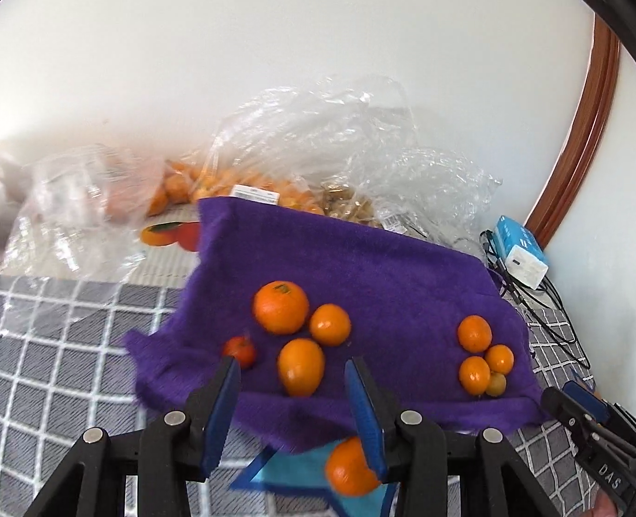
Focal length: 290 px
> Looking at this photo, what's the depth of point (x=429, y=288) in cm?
Around 31.6 cm.
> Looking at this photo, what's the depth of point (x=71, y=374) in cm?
Around 13.8 cm.
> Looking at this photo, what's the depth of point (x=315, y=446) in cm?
Around 15.0 cm.
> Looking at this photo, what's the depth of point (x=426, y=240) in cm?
Around 35.6 cm.
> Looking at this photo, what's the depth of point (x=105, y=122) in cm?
Around 30.0 cm.
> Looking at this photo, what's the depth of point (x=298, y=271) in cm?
Around 27.9 cm.
